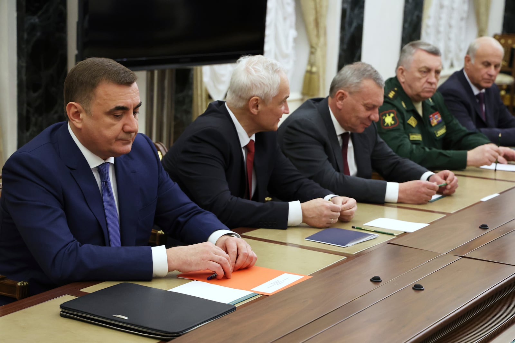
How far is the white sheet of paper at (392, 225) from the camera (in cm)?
286.5
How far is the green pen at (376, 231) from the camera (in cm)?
277.0
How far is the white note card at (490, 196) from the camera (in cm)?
346.1
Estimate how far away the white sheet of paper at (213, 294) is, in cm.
194.6
